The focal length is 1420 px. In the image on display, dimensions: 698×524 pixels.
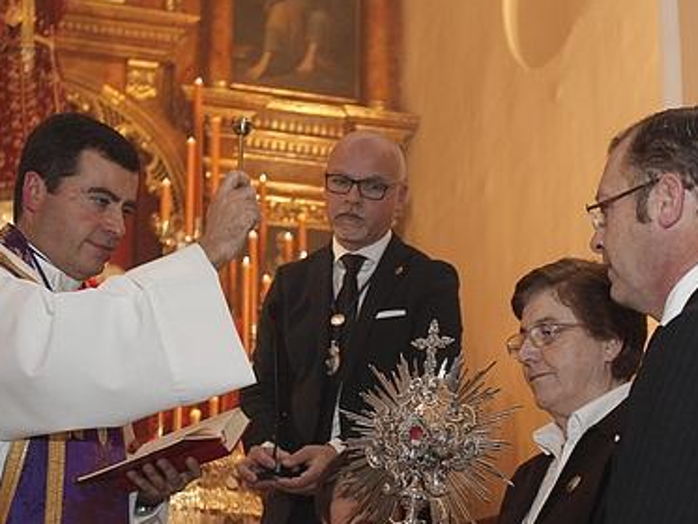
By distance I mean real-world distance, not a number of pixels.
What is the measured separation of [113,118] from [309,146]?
48.8 inches

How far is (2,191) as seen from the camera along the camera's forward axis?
7.23 metres

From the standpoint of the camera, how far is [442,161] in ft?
28.7

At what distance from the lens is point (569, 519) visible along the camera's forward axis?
304 centimetres

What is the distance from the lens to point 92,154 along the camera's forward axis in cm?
349

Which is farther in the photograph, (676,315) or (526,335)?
(526,335)

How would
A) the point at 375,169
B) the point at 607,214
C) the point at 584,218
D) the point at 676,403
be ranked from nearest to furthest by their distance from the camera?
the point at 676,403, the point at 607,214, the point at 375,169, the point at 584,218

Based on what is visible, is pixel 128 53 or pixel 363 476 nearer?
pixel 363 476

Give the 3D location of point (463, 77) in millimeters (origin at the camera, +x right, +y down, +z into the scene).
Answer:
(692, -1117, 8572)

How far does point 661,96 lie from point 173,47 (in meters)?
3.83

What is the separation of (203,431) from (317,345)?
4.76 feet

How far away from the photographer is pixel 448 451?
283cm

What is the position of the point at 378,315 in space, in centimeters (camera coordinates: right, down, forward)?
(9, 17, 439)

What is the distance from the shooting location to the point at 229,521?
617 centimetres

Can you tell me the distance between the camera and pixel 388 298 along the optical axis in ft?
14.5

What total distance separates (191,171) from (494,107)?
69.8 inches

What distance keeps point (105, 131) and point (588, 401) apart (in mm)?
1363

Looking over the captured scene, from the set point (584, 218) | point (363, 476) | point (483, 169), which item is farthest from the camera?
point (483, 169)

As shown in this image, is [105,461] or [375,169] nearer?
[105,461]

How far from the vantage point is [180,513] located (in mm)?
6138

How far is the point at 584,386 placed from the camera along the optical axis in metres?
3.42

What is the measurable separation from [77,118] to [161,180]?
5049mm

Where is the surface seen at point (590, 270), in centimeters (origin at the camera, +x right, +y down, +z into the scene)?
(61, 2, 357)
